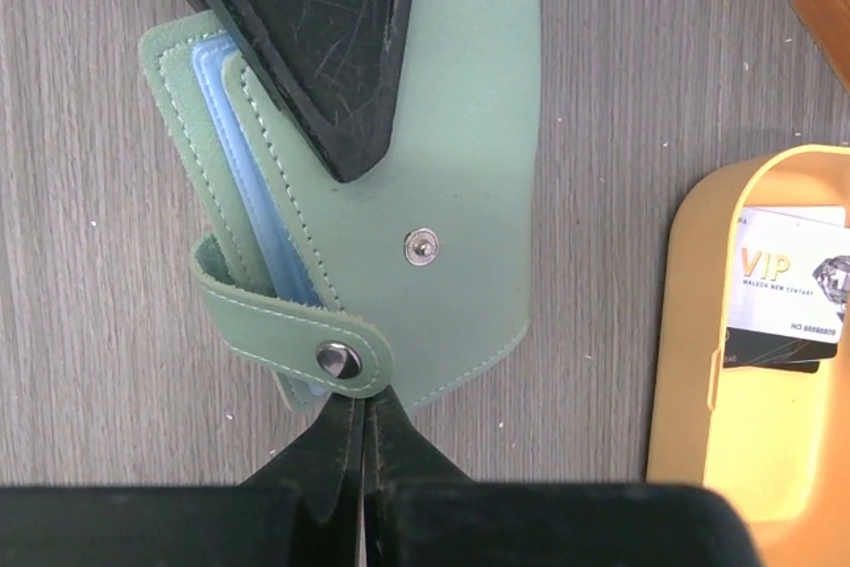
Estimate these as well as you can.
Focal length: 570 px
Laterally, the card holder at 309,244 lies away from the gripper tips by 0.4 inches left.
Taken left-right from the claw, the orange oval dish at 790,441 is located 8.2 inches right.
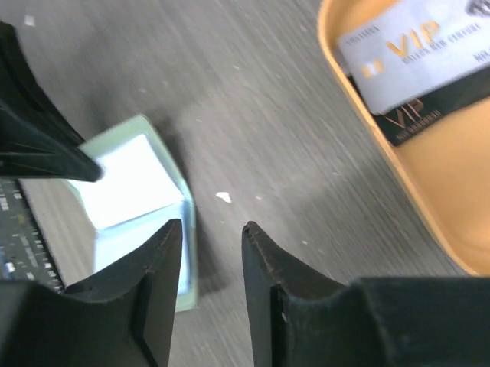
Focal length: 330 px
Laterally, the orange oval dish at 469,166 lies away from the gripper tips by 5.8 inches right.
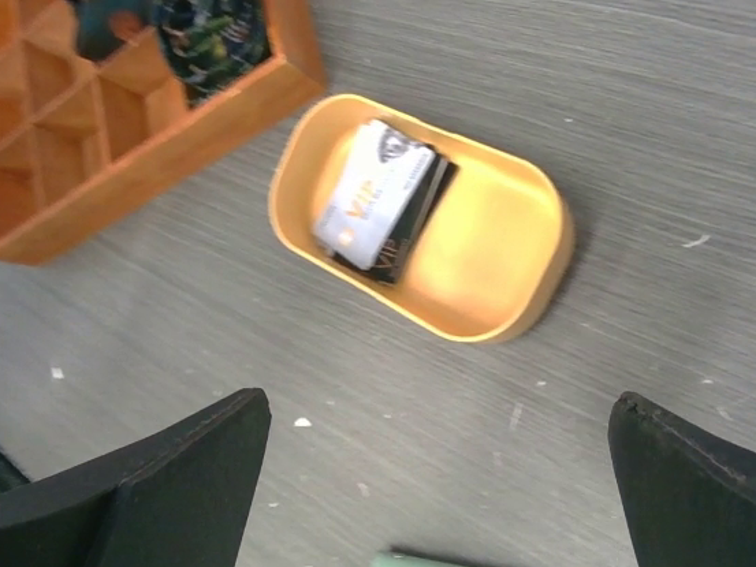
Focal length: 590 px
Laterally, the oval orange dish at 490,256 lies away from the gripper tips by 1.2 inches right.
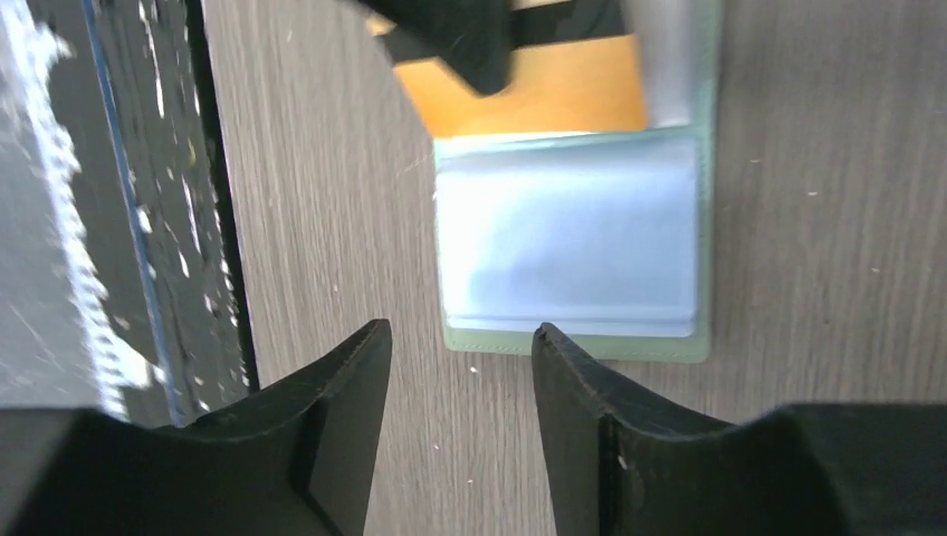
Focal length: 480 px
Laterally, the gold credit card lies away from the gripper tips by 1.4 inches right.
